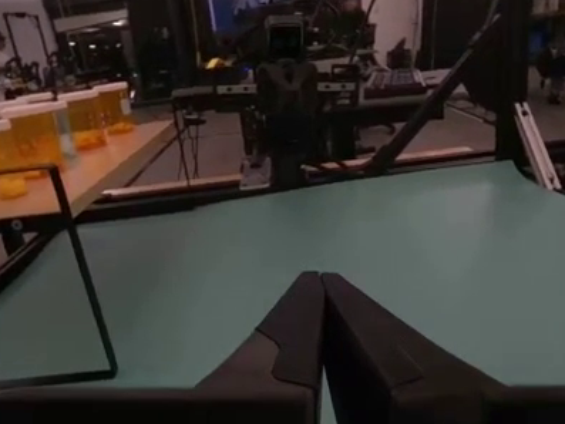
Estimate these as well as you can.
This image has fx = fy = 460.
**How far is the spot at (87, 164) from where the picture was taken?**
470 millimetres.

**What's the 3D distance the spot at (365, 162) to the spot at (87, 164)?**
457 millimetres.

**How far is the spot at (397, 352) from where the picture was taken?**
67 millimetres.

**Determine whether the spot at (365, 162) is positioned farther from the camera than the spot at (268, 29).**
Yes.

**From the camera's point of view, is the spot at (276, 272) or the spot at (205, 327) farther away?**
The spot at (276, 272).

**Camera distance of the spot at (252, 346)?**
70 millimetres.

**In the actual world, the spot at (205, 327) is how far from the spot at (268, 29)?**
372 millimetres.

